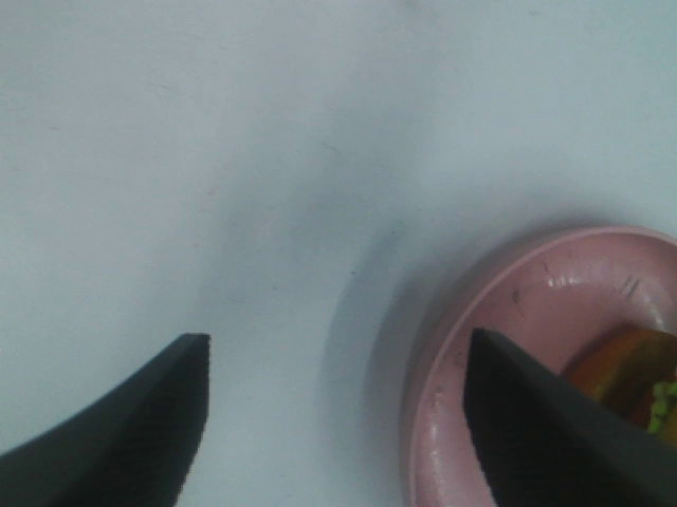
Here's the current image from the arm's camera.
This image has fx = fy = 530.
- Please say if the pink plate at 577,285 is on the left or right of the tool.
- Right.
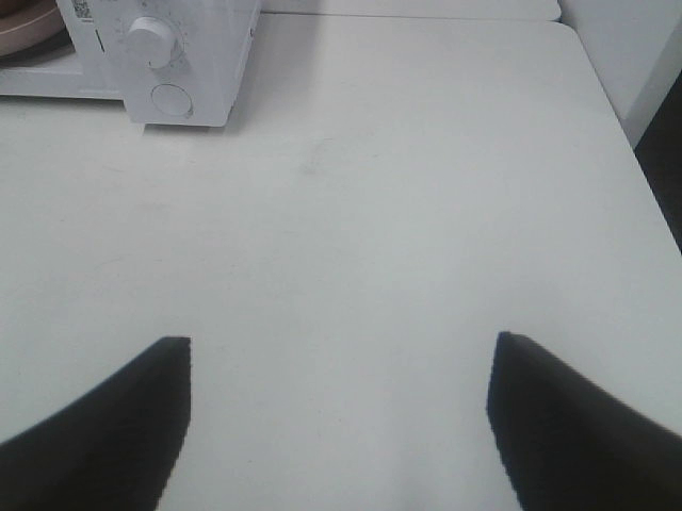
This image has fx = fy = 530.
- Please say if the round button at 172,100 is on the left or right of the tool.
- Left.
